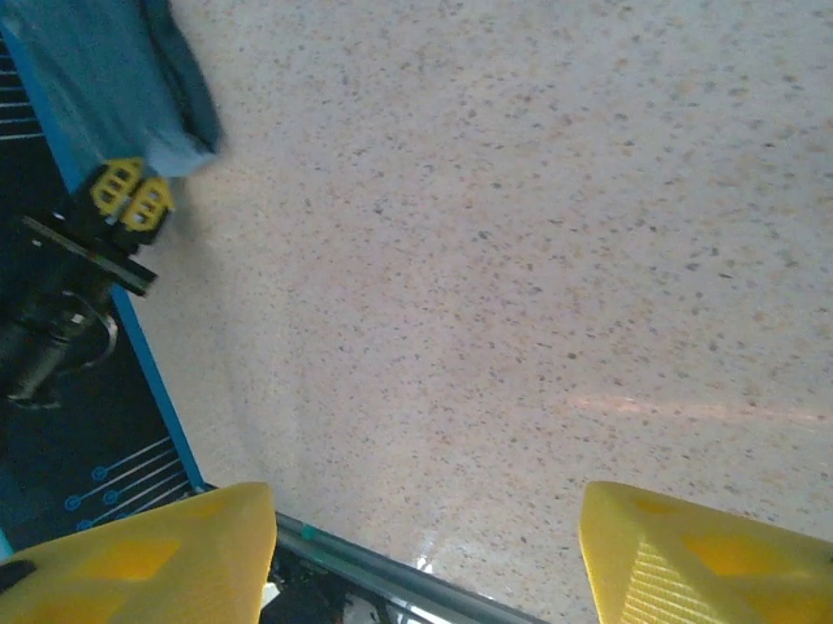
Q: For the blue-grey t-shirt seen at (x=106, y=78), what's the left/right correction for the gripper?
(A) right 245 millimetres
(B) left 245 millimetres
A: (B) left 245 millimetres
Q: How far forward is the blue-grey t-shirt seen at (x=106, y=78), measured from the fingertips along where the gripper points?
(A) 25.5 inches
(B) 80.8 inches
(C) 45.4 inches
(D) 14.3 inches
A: (D) 14.3 inches
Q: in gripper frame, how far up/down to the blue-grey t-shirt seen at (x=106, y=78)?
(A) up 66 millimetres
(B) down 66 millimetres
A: (A) up 66 millimetres
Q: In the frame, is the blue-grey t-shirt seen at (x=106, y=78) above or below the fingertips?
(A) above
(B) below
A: (A) above
